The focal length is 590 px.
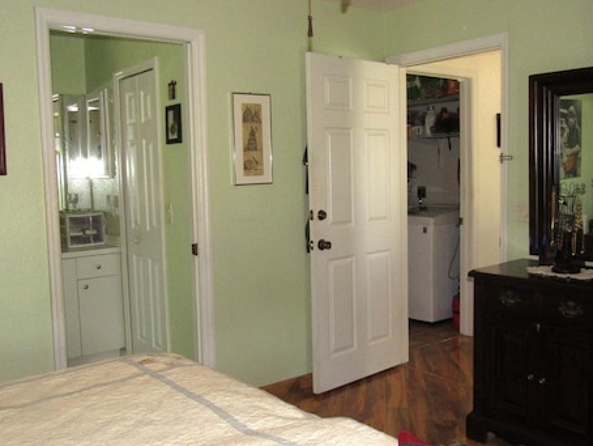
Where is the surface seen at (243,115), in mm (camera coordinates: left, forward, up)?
(315, 3504, 637)

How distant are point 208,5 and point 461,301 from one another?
122 inches

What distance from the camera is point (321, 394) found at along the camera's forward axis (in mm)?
3691

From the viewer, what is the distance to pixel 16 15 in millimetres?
2749

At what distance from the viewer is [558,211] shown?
3.18 meters

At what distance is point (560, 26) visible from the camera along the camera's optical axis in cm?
315

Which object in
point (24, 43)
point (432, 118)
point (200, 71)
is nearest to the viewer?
point (24, 43)

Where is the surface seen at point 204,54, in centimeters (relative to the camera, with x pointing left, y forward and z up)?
(52, 334, 95)

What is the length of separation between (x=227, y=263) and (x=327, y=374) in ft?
3.14

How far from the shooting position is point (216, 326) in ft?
11.4

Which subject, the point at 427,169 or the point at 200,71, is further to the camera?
the point at 427,169

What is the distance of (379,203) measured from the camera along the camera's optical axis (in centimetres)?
400

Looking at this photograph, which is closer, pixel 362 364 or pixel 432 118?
pixel 362 364

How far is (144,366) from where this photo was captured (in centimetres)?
199

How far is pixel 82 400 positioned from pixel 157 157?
2.44 meters

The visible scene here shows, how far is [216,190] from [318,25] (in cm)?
131

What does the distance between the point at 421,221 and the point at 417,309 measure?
31.4 inches

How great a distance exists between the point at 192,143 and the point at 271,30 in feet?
2.90

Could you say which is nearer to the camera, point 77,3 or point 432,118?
point 77,3

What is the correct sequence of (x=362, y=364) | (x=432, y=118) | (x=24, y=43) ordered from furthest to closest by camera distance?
(x=432, y=118)
(x=362, y=364)
(x=24, y=43)

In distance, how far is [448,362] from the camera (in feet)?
14.0

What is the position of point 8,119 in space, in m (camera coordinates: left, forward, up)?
(1.34, 2.74, 0.48)

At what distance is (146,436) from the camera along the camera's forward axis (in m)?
1.45
